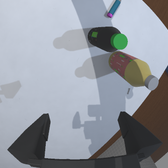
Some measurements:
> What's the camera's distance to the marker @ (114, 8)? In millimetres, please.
I'd say 290mm.
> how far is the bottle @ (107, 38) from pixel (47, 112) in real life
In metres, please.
Somewhere around 0.324m.
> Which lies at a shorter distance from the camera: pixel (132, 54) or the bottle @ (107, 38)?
Pretty sure it's the bottle @ (107, 38).
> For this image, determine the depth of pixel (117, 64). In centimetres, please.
31.5cm.
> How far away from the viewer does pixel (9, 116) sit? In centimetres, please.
Estimated at 39.1cm.
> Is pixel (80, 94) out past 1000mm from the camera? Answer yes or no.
no
